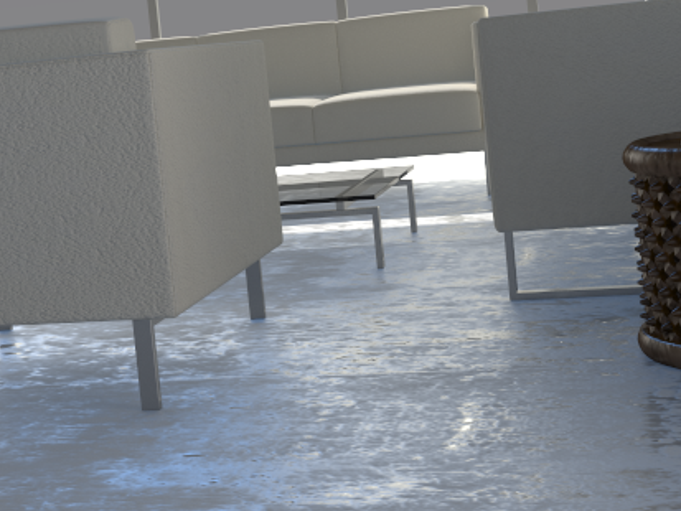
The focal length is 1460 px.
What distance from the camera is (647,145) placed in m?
2.44

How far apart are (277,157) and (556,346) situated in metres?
2.64

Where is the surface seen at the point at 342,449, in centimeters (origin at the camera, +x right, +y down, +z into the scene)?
(0, 27, 211)

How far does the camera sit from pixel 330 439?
7.12ft

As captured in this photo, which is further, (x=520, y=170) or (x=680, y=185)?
(x=520, y=170)

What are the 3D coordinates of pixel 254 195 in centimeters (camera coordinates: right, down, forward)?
(-17, -12, 291)

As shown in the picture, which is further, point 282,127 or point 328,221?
point 282,127

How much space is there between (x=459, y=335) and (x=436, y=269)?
2.61 feet

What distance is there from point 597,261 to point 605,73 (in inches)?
26.8

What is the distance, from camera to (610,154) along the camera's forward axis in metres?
2.99

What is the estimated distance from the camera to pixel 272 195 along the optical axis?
3.07 metres

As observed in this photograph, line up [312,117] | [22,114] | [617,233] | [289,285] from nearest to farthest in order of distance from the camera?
[22,114] < [289,285] < [617,233] < [312,117]

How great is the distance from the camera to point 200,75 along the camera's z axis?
2.58 meters

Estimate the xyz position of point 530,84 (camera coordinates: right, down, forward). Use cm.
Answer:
(38, -34, 299)

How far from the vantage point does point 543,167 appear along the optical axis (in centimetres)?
302

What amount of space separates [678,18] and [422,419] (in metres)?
1.12

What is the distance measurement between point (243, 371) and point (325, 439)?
1.68 feet

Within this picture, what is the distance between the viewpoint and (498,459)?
2.01m

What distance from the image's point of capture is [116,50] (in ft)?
7.91

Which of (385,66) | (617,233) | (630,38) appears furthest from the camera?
(385,66)

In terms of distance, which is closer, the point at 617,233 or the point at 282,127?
the point at 617,233

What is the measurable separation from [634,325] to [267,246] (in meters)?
0.73

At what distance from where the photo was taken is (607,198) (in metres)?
3.00
